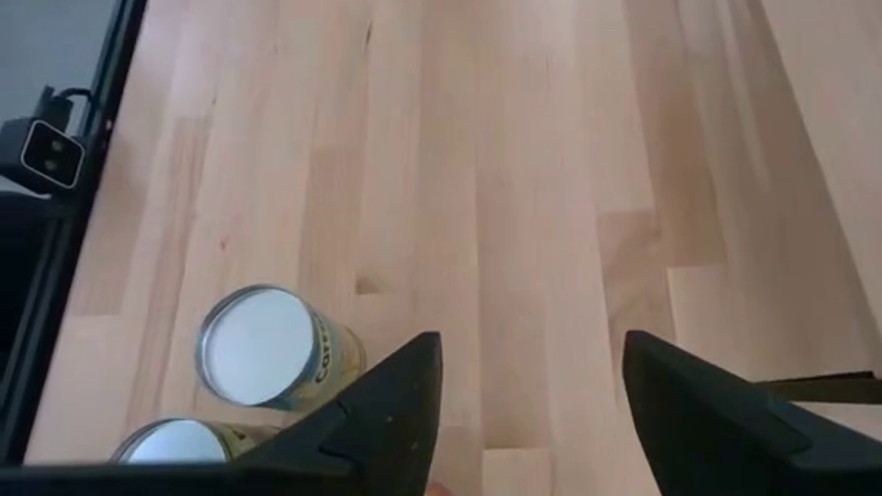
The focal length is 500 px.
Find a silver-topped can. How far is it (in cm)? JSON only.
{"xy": [280, 357], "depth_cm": 27.2}
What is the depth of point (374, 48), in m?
0.460
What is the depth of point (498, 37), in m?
0.455
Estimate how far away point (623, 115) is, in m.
0.420
